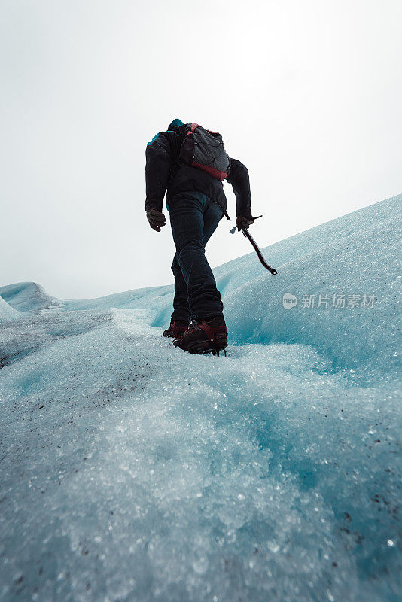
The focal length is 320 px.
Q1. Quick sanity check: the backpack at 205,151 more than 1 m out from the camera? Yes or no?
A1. yes

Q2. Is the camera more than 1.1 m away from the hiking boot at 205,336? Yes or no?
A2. yes

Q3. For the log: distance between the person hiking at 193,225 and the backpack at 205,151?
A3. 0.47 m

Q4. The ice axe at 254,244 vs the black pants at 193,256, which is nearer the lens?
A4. the black pants

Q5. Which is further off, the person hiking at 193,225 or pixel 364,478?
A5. the person hiking at 193,225

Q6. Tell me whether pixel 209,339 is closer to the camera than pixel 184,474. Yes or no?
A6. no

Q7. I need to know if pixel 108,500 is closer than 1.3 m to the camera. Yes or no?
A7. yes

